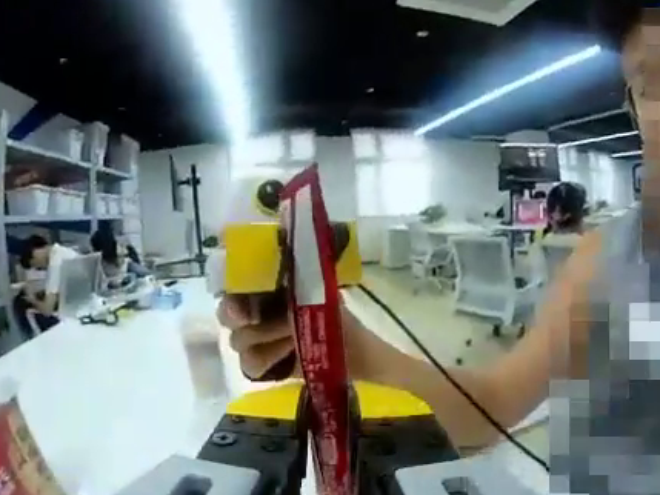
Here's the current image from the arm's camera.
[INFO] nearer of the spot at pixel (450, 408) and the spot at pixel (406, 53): spot at pixel (450, 408)
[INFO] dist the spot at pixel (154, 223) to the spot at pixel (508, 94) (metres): 5.29
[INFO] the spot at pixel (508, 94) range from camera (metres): 3.32
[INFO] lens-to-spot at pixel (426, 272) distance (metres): 3.87
